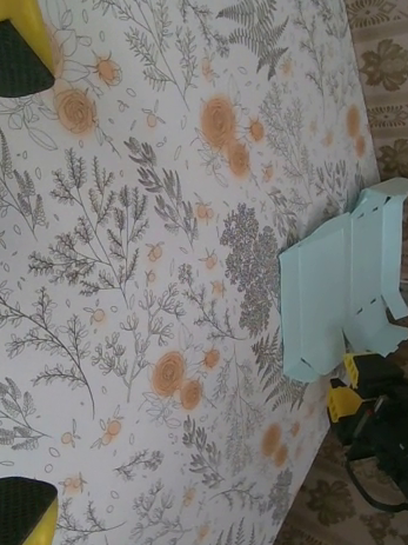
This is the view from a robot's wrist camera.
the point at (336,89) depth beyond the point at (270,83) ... 100 millimeters
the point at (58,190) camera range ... 292 millimeters
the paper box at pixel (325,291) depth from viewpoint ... 593 millimeters
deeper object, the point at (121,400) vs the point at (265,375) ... The point at (265,375)
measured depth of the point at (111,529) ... 367 millimeters
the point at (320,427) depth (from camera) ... 643 millimeters
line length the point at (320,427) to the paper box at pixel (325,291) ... 201 millimeters
